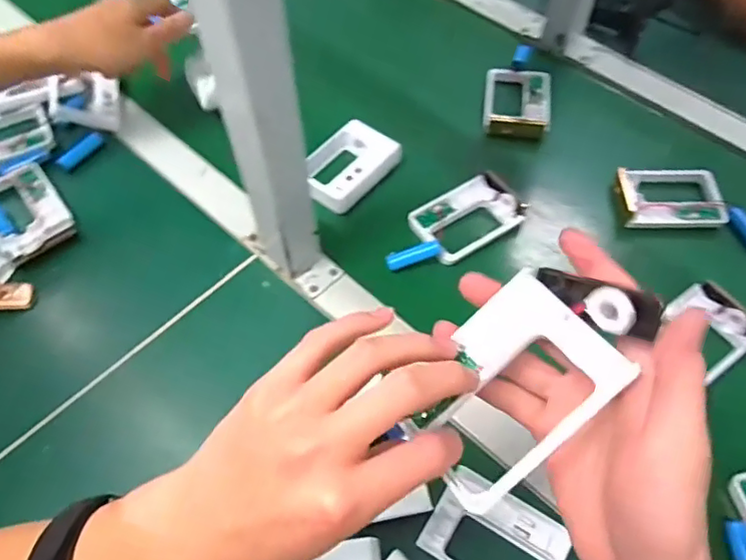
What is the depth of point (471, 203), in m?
0.544
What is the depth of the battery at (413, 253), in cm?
52.7
